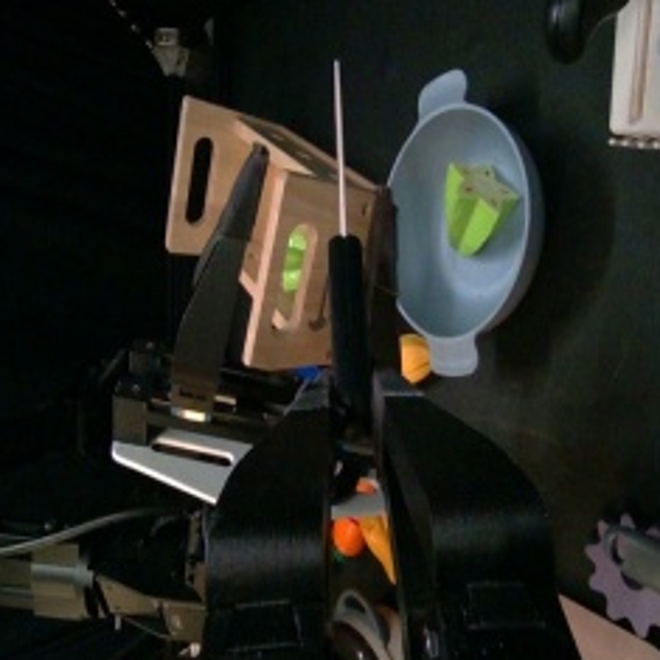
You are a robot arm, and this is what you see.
Q1. From the camera's viewpoint, is the wooden crate near (220, 172) closer in than point (464, 4)?
A1. No

Q2. If I'm looking through this camera, how far away is the blue bowl near (478, 189)? No need to be exact. Tell me briefly.
A2. Looks like 0.32 m.

Q3. Can you see whether point (462, 37) or point (110, 108) is farther from the camera? Tell me briefly.
A3. That's point (110, 108).

